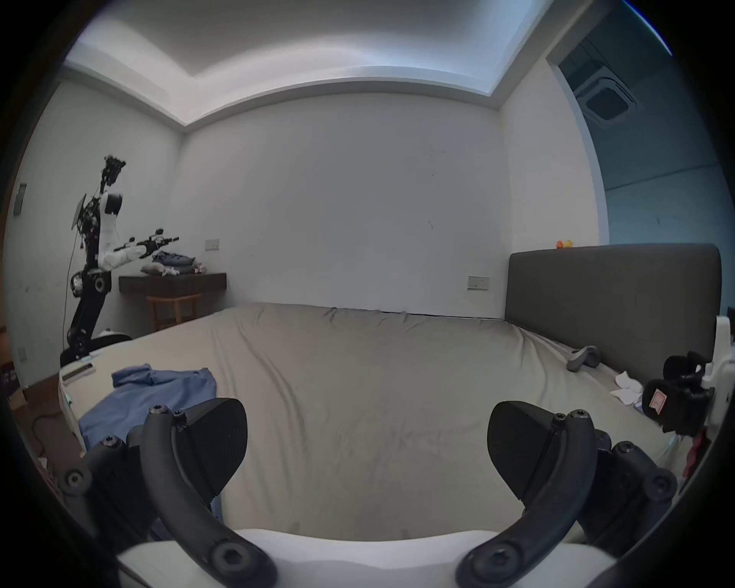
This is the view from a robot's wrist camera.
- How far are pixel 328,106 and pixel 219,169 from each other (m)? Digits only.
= 1.10
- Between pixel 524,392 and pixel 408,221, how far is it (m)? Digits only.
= 1.27
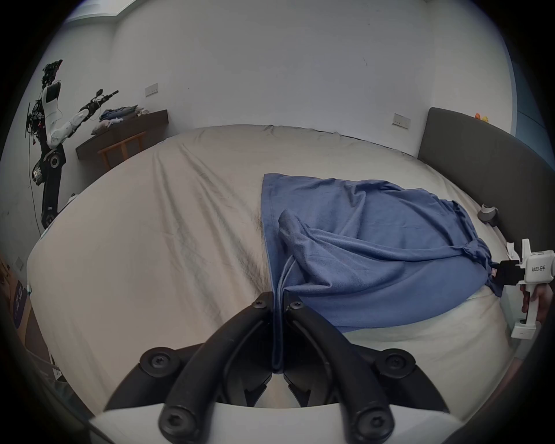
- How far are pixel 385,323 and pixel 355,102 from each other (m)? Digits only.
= 1.34
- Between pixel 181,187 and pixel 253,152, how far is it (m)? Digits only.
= 0.30
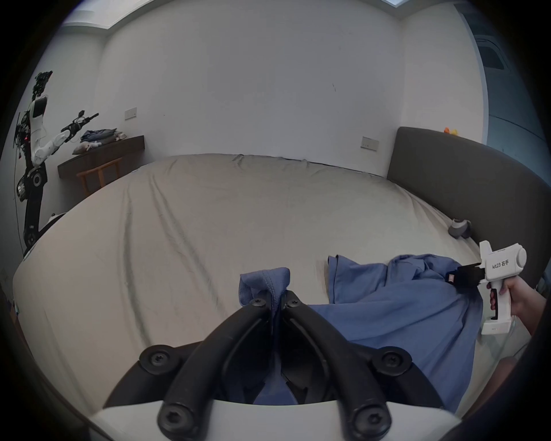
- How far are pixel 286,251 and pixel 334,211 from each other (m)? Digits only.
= 0.26
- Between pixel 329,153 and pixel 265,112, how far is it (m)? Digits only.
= 0.58
